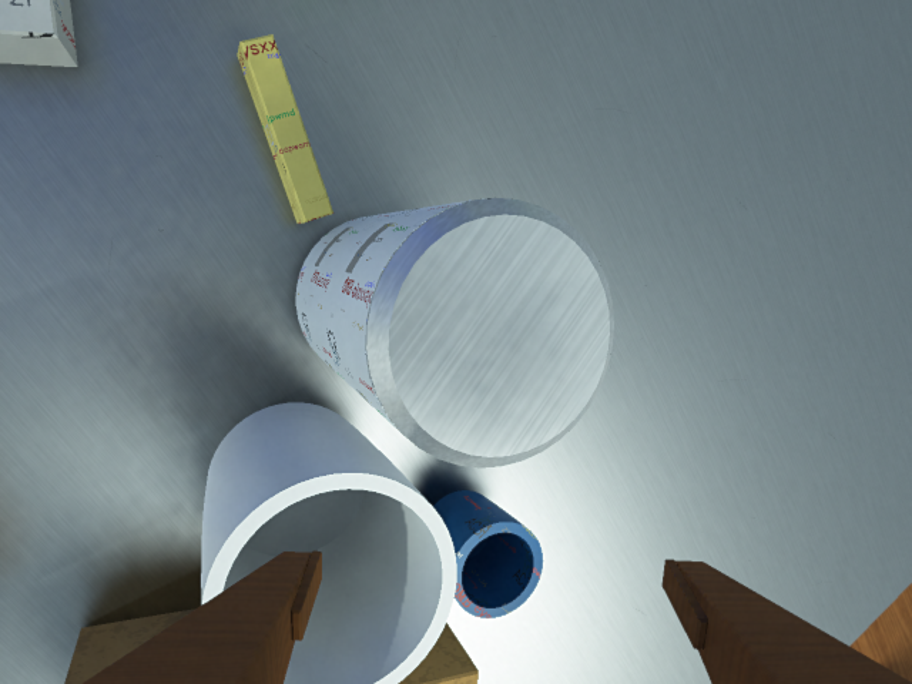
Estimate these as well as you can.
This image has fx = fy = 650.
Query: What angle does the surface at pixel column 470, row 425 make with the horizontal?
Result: 0°
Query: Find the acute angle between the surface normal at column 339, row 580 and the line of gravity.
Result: 88°
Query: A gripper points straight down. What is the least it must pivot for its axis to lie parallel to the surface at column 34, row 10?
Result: 90°
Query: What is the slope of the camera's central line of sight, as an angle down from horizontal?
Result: 67°
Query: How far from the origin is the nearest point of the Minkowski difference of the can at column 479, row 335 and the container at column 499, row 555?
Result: 6 cm
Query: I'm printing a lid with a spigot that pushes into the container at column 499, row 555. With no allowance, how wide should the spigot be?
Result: 3 cm
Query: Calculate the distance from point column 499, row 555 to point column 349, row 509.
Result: 7 cm
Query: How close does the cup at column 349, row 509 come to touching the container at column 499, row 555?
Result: 3 cm
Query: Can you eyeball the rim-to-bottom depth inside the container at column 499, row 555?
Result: 4 cm
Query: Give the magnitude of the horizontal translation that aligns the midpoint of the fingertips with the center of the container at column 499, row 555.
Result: 8 cm
